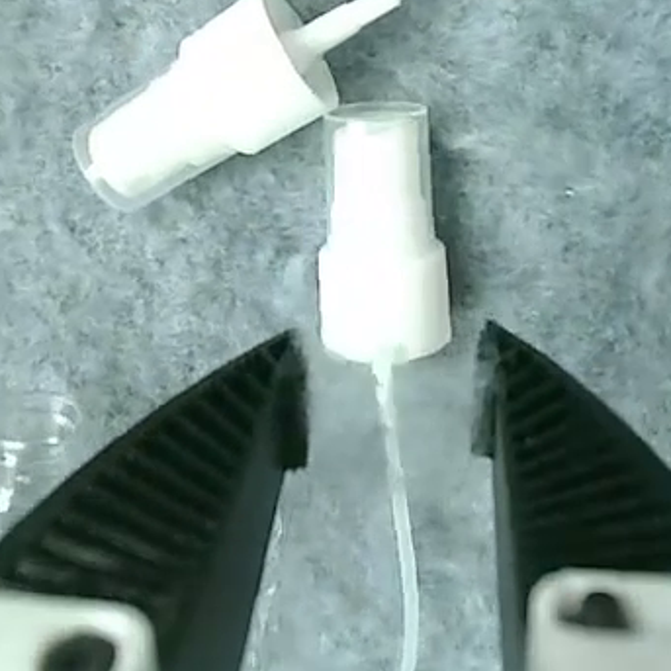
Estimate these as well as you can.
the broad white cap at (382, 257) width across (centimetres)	1.8
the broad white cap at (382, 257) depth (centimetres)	14.5
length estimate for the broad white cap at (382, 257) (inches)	1.7
